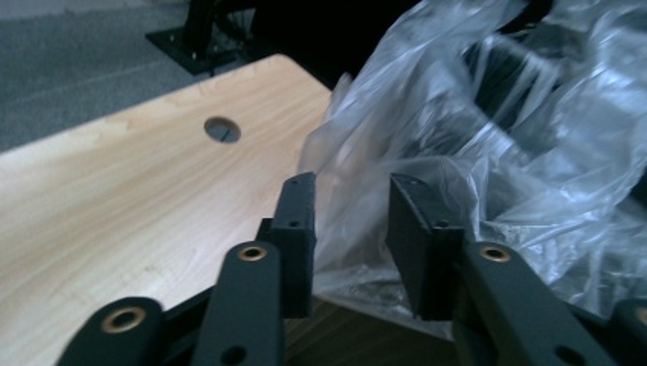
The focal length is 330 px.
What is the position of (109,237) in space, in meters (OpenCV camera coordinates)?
(-0.196, 0.049, 0.301)

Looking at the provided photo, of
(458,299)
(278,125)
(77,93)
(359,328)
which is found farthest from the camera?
(77,93)

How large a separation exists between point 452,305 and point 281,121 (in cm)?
45.6

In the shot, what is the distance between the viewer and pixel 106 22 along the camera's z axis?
56.45 inches

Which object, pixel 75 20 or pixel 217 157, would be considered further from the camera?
pixel 75 20

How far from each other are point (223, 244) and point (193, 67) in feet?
4.404

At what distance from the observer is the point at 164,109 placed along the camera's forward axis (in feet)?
1.383

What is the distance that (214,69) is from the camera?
1.525m

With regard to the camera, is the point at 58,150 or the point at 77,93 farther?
the point at 77,93

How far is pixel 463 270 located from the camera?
0.232ft

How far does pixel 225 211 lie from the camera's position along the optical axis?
14.53 inches

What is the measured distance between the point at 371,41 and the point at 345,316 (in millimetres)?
1276

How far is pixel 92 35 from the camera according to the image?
4.427 feet

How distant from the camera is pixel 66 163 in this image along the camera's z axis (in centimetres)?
32.4

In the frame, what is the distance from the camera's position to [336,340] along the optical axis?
22.4cm

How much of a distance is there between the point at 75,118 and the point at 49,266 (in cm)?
105.3

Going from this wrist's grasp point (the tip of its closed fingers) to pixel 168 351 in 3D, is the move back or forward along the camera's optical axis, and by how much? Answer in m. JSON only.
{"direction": "back", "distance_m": 0.054}

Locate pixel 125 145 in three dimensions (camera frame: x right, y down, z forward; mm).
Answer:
(-219, -42, 365)

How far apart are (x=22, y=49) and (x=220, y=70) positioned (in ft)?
2.289

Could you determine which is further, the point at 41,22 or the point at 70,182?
the point at 41,22

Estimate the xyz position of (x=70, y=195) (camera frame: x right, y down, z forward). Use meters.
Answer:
(-0.236, 0.012, 0.307)

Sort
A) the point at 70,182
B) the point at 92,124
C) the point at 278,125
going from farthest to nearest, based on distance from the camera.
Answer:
the point at 278,125, the point at 92,124, the point at 70,182

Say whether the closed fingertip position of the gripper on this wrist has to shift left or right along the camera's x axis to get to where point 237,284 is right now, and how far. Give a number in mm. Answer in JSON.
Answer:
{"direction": "left", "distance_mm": 25}

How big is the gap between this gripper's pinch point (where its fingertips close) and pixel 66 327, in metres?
0.265

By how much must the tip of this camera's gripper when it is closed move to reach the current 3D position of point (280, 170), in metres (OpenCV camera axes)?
(-0.068, -0.025, 0.330)

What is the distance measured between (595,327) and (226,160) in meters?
0.395

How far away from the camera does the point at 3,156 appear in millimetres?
304
